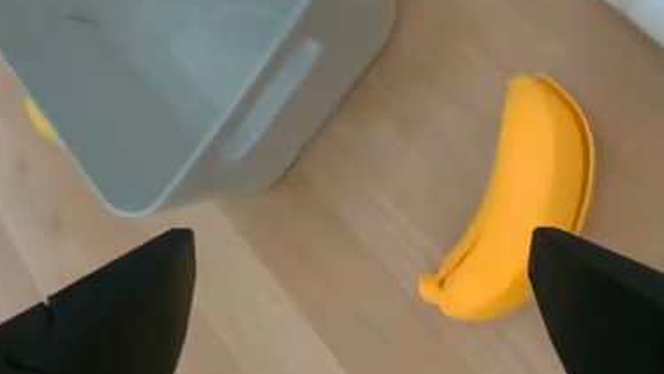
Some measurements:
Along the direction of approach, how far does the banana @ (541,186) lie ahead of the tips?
86 mm more.

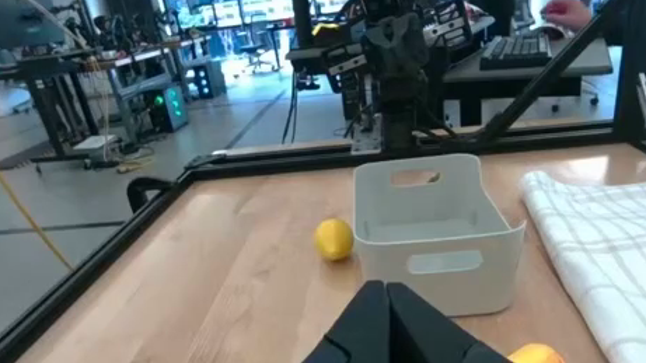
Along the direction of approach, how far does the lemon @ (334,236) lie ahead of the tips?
347 mm more.

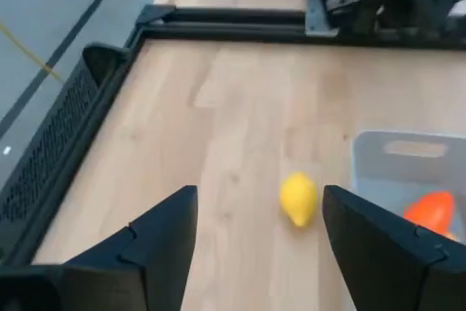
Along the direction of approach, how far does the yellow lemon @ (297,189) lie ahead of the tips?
196 mm more.

